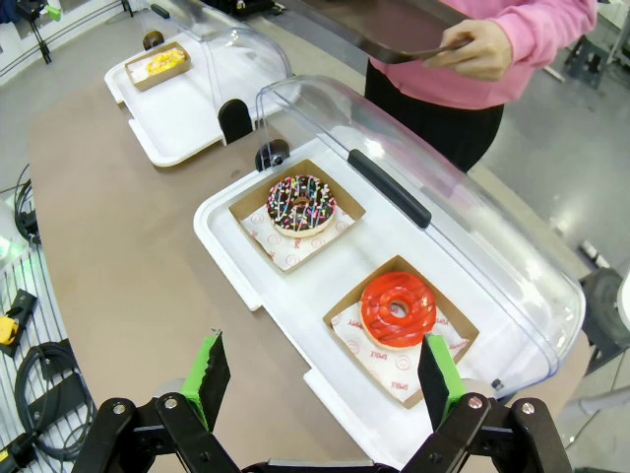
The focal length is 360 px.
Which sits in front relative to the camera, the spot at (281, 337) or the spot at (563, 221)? spot at (281, 337)
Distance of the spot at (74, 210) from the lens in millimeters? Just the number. 530
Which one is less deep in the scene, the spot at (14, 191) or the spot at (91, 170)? spot at (91, 170)
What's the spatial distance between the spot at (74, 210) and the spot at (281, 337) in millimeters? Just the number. 435
